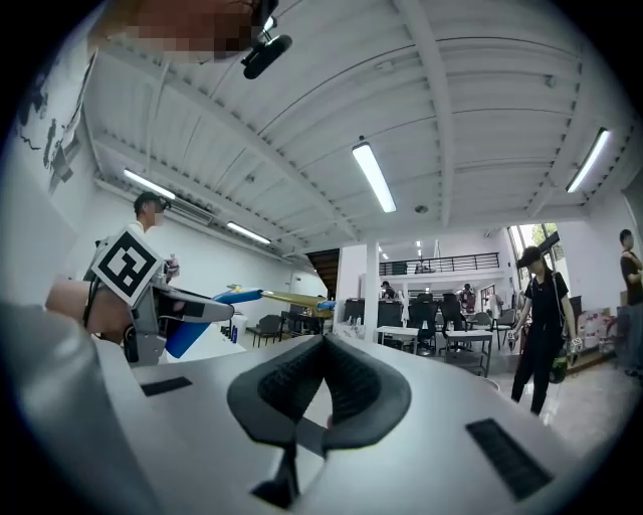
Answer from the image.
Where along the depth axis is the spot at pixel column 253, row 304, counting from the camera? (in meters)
About 5.024 meters.

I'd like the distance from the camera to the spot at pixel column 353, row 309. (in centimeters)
360.4 centimeters from the camera.

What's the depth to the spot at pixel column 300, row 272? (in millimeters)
It's about 6072 millimeters away.

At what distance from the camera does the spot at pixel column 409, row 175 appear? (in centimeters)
It's 196.1 centimeters away.

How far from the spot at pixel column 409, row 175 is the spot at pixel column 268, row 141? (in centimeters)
I get 208.3 centimeters.

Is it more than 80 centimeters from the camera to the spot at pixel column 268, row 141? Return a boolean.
True

